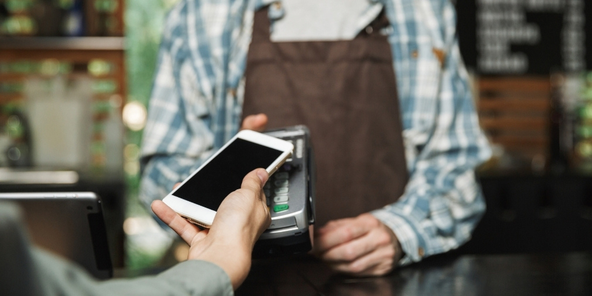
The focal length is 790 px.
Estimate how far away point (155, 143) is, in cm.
123.8
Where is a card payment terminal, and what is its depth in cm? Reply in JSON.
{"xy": [289, 199], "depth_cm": 88.4}
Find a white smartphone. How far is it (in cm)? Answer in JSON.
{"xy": [226, 174], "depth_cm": 87.2}
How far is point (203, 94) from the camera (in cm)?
128.2
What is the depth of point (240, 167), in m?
0.88
